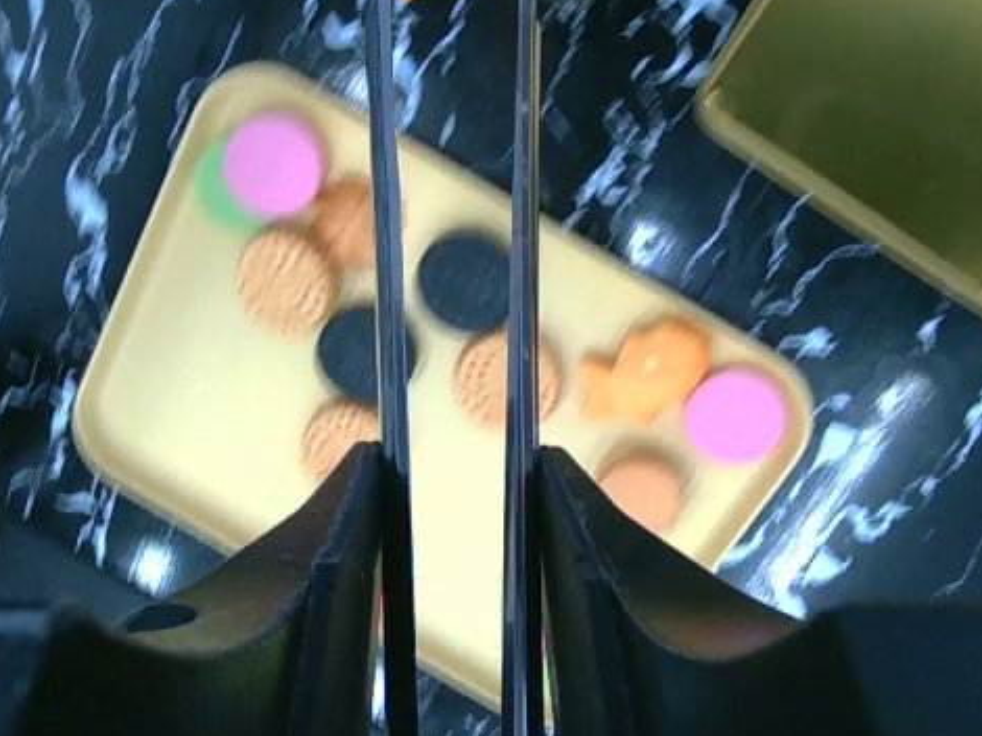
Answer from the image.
1. Which would a vertical shutter slit moving right-to-left across the frame expose last, the orange swirl cookie at pixel (287, 277) or the orange fish-shaped cookie at pixel (659, 366)?
the orange swirl cookie
2. Which side of the orange fish-shaped cookie at pixel (659, 366) would you tap to send it toward the middle of the picture, right or left?
right
3. Sharing only one half of the picture, left or right, which half would mostly show the gold rectangular tin at pixel (924, 72)?
right
4. Which image half, right or left, should the arm drop a lid in so it is on the other side from the orange swirl cookie at pixel (287, 277)?
right
